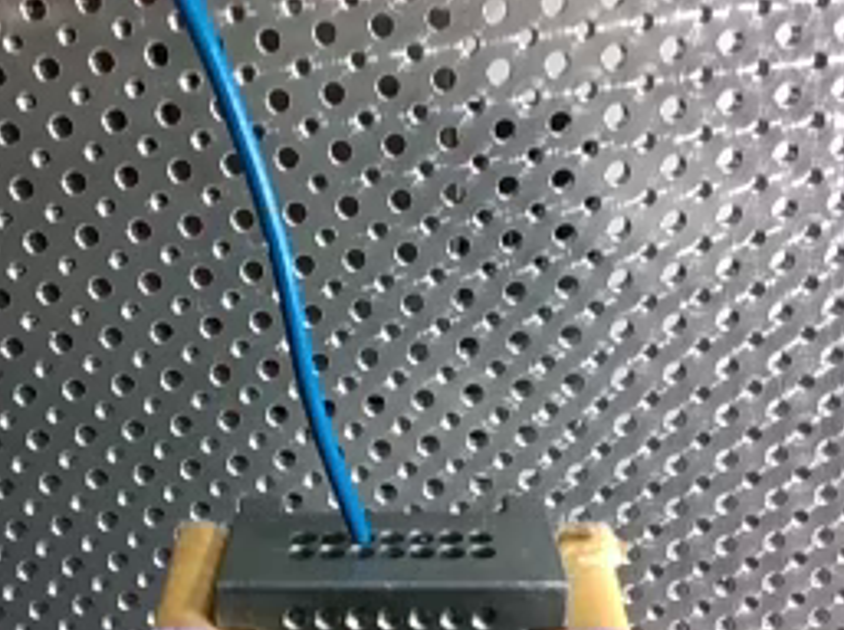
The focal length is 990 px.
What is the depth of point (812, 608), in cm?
43.2
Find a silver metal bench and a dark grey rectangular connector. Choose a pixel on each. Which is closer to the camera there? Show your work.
Silver metal bench: at (750, 326), depth: about 38.5 cm
Dark grey rectangular connector: at (389, 572), depth: about 11.3 cm
Comparison: 11.3 < 38.5
Closer: dark grey rectangular connector
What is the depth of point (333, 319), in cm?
38.7
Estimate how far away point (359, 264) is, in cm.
38.3
